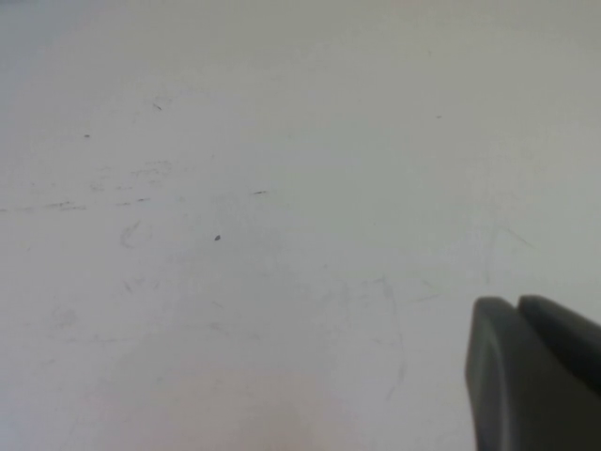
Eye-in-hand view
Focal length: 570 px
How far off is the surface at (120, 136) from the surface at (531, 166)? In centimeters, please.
31.1
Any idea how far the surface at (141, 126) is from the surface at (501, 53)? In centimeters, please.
32.1
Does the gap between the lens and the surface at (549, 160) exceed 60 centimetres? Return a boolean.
False
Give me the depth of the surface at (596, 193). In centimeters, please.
37.1
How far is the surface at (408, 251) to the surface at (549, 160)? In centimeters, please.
13.5
